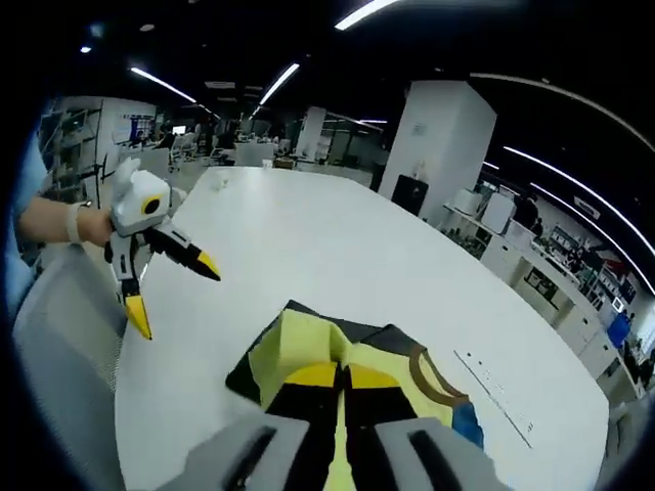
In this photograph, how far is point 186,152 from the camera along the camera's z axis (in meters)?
3.771

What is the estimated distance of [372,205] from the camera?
3.540ft

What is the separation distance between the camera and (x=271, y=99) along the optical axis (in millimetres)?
4410

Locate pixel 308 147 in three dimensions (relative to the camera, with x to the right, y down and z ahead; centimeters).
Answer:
(-81.1, -313.7, 536.4)

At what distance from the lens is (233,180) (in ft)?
3.218

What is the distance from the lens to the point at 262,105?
177.16 inches

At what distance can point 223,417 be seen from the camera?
174 mm

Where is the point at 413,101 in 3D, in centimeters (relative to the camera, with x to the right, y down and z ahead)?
(111.9, -234.9, 240.4)

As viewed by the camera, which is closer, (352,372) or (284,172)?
(352,372)

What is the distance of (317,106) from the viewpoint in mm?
4660

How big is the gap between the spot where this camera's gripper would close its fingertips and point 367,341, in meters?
0.218

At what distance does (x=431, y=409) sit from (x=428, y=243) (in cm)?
67.0

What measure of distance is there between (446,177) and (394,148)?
0.954m

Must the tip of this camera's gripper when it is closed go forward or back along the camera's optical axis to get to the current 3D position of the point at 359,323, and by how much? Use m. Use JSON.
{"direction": "forward", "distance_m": 0.231}

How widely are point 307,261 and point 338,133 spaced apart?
229.96 inches

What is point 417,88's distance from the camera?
7.556 feet

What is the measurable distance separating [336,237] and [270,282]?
0.953 feet

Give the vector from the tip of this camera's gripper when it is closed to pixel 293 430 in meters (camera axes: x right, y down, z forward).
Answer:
(-0.026, -0.001, -0.075)

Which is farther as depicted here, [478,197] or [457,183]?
[457,183]

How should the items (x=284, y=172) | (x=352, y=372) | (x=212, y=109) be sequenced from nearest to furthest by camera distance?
(x=352, y=372), (x=284, y=172), (x=212, y=109)

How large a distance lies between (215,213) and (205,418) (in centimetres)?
61.2

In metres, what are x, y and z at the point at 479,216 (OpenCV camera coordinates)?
(1.612, -0.511, 2.051)

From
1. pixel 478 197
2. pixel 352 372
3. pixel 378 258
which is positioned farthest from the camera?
pixel 478 197

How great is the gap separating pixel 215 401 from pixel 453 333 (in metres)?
0.441

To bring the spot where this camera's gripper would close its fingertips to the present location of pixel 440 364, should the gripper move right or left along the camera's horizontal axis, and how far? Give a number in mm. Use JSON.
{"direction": "right", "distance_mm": 168}

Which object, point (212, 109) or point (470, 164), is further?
point (212, 109)

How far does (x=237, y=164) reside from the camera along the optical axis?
1895 millimetres
